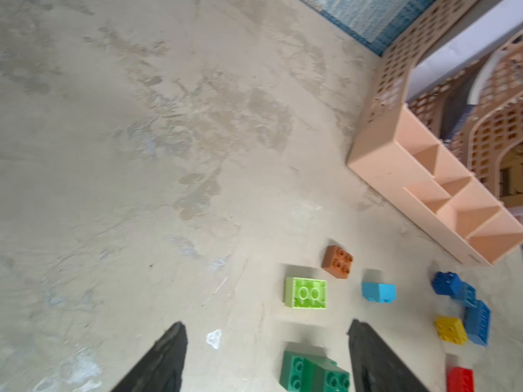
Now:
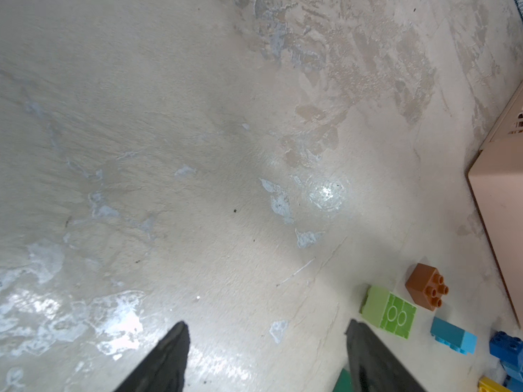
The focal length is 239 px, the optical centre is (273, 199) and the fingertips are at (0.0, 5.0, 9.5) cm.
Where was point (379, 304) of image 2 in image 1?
[290, 289]
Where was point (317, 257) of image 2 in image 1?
[231, 273]
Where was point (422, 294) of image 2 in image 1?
[332, 269]
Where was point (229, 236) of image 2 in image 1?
[152, 285]
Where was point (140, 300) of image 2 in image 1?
[95, 351]
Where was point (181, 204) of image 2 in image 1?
[109, 276]
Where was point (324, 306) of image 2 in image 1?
[249, 307]
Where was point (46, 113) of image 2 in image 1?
[2, 255]
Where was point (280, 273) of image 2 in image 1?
[202, 296]
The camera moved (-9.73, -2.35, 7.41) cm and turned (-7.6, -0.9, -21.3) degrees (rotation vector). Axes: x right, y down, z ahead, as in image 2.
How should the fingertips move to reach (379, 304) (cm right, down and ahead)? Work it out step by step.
Same point in image 1: (290, 289)
Lens distortion: small
Corrected for the turn = (290, 289) rotated by (7.6, 0.9, 21.3) degrees = (266, 256)
Parallax in x = 266 − 379 = -113 px
Pixels from centre = 266 − 273 = -7 px
Depth = (focal length × move right − pixels from centre × move ahead) ÷ parallax = (239 × (-9.73) − (-7) × 7.41) ÷ (-113) = (-2325.47 − (-51.87)) ÷ (-113) = -2273.6 ÷ (-113) = 20.1 cm
Right of the camera ≈ 9.0 cm
Down from the camera ≈ 8.3 cm
Offset = (right, down, depth) − fingertips = (9.0, 8.3, 20.1) − (0.0, 5.0, 9.5) = (9.0, 3.3, 10.6) cm
Between the fingers? no
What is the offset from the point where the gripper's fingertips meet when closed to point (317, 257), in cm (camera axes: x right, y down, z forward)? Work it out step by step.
Same point in image 1: (231, 273)
Lens distortion: small
Corrected for the turn = (231, 273) rotated by (7.6, 0.9, 21.3) degrees = (218, 221)
Parallax in x = 218 − 317 = -99 px
Pixels from centre = 218 − 273 = -55 px
Depth = (focal length × move right − pixels from centre × move ahead) ÷ parallax = (239 × (-9.73) − (-55) × 7.41) ÷ (-99) = (-2325.47 − (-407.55)) ÷ (-99) = -1917.92 ÷ (-99) = 19.4 cm
Right of the camera ≈ 3.6 cm
Down from the camera ≈ 4.4 cm
Offset = (right, down, depth) − fingertips = (3.6, 4.4, 19.4) − (0.0, 5.0, 9.5) = (3.6, -0.6, 9.9) cm
Between the fingers? no
